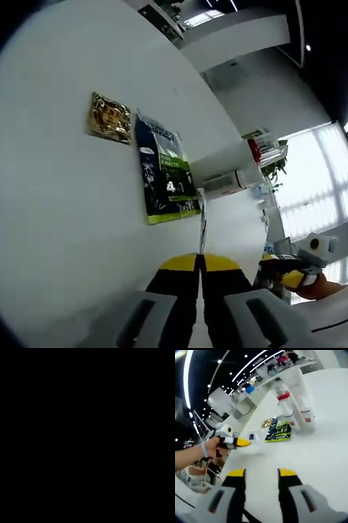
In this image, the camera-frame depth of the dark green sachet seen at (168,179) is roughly 0.211 meters.
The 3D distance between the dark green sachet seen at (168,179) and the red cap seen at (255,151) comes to 0.138 meters.
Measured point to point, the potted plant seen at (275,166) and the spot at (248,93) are 2.155 meters apart.
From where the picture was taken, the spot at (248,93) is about 2.350 meters away.
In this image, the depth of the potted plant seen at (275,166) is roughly 0.925 meters.
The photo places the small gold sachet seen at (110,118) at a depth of 0.162 meters.
